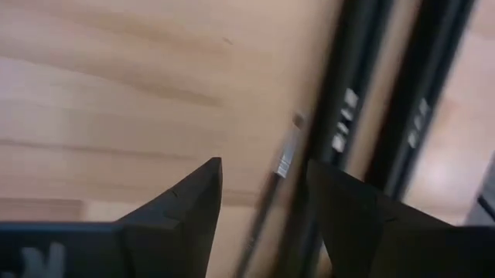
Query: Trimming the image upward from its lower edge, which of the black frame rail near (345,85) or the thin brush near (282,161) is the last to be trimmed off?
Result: The black frame rail
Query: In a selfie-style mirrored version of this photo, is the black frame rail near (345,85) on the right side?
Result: No
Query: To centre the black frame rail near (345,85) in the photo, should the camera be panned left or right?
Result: Right
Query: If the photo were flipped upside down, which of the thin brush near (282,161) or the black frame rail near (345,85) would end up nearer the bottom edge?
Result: The black frame rail
